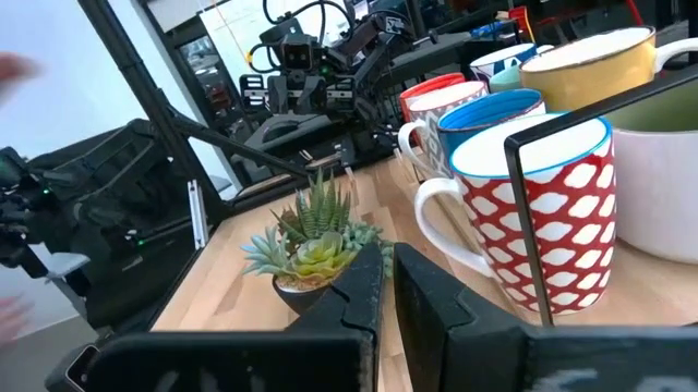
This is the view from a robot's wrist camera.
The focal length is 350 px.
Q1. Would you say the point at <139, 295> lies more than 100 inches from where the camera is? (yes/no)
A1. no

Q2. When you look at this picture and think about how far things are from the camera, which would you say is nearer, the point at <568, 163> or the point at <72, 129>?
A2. the point at <568, 163>

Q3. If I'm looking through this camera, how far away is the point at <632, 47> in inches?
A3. 9.8 inches

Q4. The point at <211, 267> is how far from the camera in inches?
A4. 23.0 inches

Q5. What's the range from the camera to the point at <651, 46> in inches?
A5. 10.1 inches

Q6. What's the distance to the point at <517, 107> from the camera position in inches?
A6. 11.6 inches

